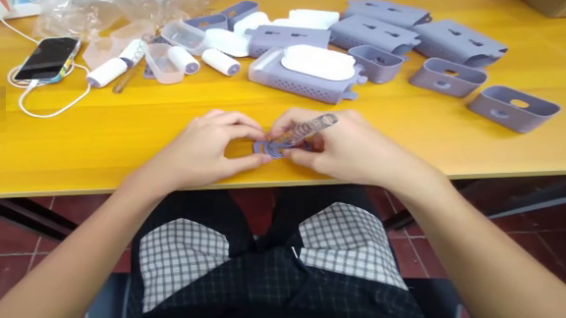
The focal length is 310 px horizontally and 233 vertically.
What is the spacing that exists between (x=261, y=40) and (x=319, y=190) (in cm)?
37.8

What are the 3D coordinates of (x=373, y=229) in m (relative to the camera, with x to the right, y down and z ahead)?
(0.131, 0.141, 0.516)

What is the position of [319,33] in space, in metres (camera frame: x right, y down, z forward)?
(0.051, -0.252, 0.491)

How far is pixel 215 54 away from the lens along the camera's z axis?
454 mm

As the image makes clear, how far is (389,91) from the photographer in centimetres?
46.5

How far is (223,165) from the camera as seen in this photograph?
312mm

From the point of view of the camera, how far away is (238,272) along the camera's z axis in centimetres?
42.2

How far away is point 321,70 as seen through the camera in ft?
1.353

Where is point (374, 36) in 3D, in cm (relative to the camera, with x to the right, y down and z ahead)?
(13.1, -24.2, 50.1)

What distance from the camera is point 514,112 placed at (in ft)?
1.397

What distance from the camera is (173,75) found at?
433 mm

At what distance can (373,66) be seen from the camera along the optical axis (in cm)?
46.9

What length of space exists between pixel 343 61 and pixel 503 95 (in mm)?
209

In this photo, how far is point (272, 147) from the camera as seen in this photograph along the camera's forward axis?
14.80 inches
